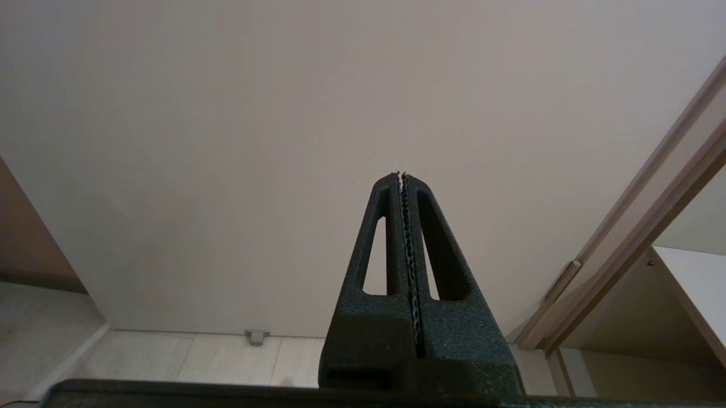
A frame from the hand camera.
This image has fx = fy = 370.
<question>How far away does pixel x=358, y=161 sit from the point where this was shot? Use metres. Answer in JSON.</question>
<answer>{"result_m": 0.538}</answer>
<question>Find the distance between pixel x=586, y=222 and the camera. Use metres. Answer in JSON.</question>
<answer>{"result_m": 0.621}</answer>
<question>I wonder if pixel x=112, y=28 is further away from the camera than pixel x=271, y=271. Answer in JSON.</question>
<answer>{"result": false}</answer>
<question>How far do you reckon pixel x=358, y=161 is from pixel x=586, y=222? Use metres. Answer in JSON.</question>
<answer>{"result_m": 0.414}</answer>
<question>the depth at pixel x=114, y=180? Use metres. Answer in JSON.</question>
<answer>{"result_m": 0.559}</answer>
<question>What's the camera depth reading for pixel x=712, y=86? Use metres. Answer in JSON.</question>
<answer>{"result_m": 0.447}</answer>
<question>What's the distance from my viewpoint to pixel x=103, y=92? Use metres. Answer in JSON.</question>
<answer>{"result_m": 0.465}</answer>
<question>What's the distance between pixel x=712, y=86 and pixel x=114, y=180? Use metres. Answer in JSON.</question>
<answer>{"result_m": 0.838}</answer>
